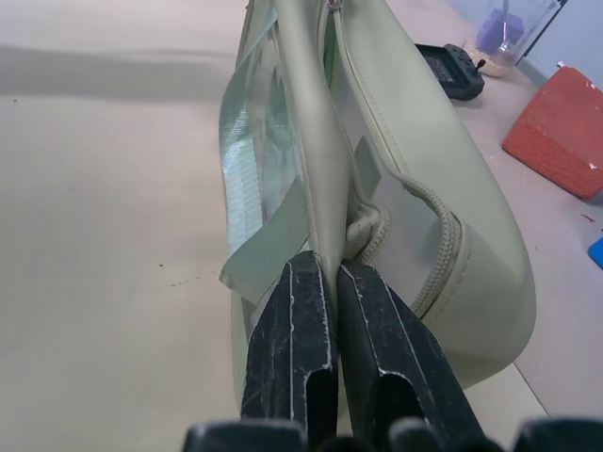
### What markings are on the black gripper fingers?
Pale scuffs and worn edges

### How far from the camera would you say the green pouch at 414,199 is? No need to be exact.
10 cm

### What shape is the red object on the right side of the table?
It is roughly rectangular, like a flat block.

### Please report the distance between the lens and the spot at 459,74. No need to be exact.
49 cm

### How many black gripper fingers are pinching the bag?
Two black gripper fingers are pinching the bag.

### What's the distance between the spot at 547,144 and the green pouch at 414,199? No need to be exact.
41 cm

